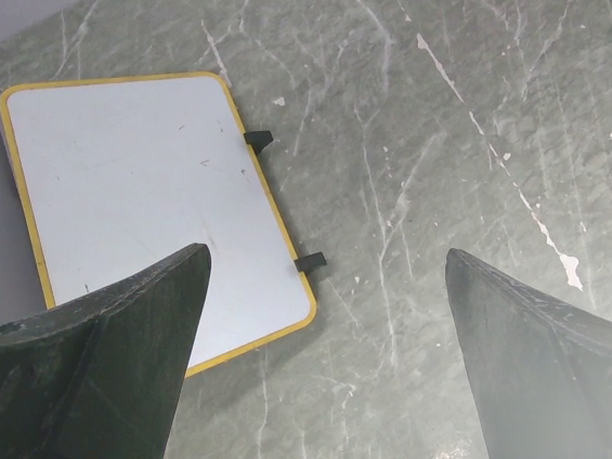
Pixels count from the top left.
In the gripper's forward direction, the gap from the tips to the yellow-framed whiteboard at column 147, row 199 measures 0.169 metres.
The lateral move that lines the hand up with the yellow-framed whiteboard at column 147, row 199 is 0.171 metres to the left.
